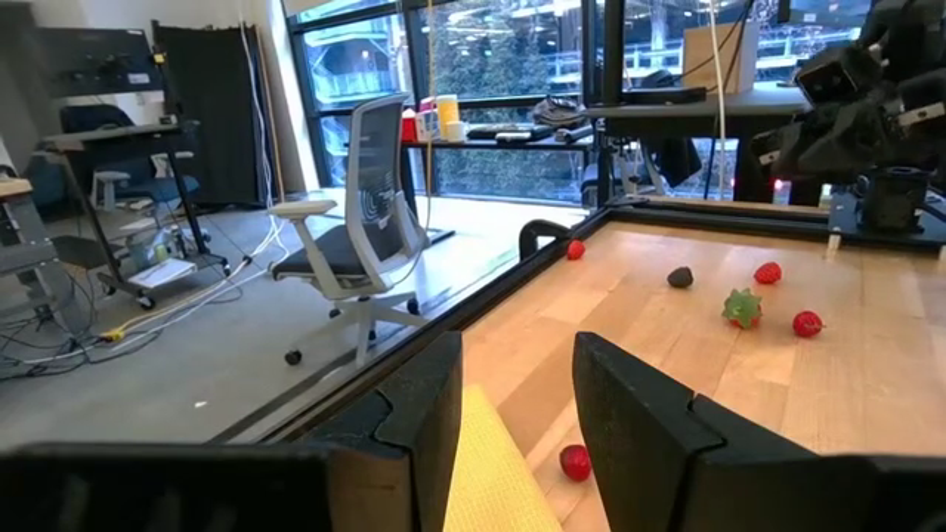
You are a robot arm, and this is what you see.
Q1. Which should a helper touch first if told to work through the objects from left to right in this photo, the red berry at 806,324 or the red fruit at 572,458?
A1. the red fruit

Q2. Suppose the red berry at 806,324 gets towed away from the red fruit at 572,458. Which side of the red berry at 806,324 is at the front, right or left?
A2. right

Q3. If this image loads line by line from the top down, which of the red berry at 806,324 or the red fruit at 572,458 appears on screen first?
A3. the red berry

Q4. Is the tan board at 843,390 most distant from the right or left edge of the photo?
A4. left

